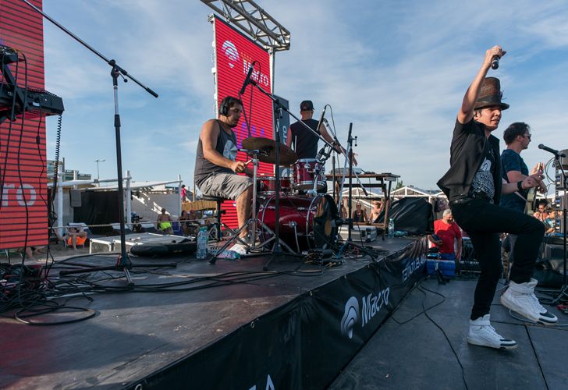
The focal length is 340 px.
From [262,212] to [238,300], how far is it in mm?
1841

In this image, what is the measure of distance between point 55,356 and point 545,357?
2.99 m

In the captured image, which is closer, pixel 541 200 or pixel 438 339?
pixel 438 339

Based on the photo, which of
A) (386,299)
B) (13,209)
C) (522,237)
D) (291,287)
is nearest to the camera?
(291,287)

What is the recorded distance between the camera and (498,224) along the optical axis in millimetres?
2436

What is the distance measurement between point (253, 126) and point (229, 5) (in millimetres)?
3471

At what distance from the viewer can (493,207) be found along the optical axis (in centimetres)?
248

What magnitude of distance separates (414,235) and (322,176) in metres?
3.10

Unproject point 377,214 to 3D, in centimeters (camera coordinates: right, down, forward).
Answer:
(250, 51, 921)

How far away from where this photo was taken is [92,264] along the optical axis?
9.86 feet

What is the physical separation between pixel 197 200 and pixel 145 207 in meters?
2.78

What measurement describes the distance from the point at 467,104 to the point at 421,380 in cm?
182

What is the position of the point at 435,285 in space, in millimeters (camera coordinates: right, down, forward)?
(2248, 1335, 5082)

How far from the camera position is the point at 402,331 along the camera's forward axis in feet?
9.88

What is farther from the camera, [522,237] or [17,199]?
[17,199]

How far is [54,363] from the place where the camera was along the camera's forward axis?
1072 millimetres

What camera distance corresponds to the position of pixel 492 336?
8.30ft

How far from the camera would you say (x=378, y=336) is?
9.66 ft

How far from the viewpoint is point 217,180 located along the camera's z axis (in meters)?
3.56

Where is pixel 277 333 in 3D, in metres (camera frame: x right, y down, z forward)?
(-0.03, 0.65, 1.62)

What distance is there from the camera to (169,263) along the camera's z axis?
3.02m

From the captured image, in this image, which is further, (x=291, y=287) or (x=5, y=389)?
(x=291, y=287)

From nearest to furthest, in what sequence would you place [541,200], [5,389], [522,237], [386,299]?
[5,389]
[522,237]
[386,299]
[541,200]
